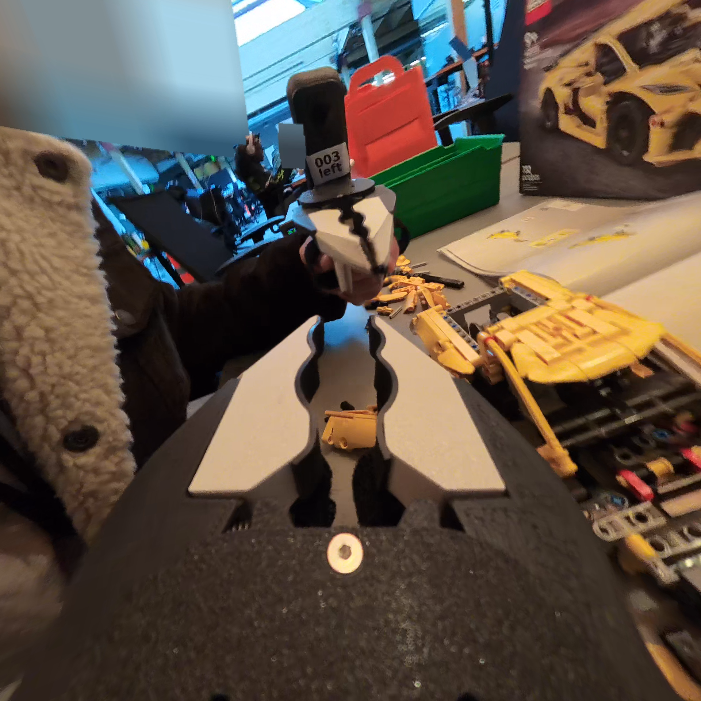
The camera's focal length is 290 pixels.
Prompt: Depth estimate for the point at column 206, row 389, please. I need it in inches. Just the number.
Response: 17.0

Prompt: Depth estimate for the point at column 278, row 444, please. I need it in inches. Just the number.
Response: 2.9

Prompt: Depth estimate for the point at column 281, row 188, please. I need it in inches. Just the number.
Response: 112.1

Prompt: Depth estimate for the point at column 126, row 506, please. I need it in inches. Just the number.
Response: 2.4

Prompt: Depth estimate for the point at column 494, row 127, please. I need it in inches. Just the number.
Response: 37.9

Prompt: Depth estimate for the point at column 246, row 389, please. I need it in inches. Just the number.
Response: 3.6

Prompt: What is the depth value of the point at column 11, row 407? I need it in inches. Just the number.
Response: 5.2

